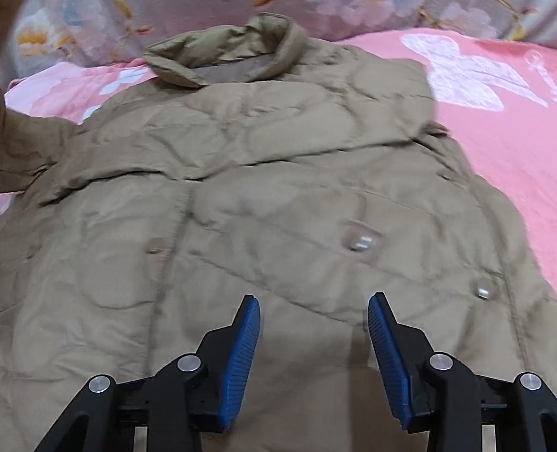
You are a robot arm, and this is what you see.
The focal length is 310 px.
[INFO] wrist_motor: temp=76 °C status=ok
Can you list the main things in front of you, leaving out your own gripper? A garment and patterned pink fabric.
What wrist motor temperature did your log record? The log recorded a wrist motor temperature of 76 °C.
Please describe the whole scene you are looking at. A greyish-green garment with stitched seams and round snaps is spread out flat, filling most of the view. Behind it is pink fabric with a printed pattern. Two dark gripper fingers with screws reach in from the bottom edge.
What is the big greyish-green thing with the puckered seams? It looks like a jacket or a similar piece of clothing.
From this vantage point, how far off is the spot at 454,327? 12.3 centimeters
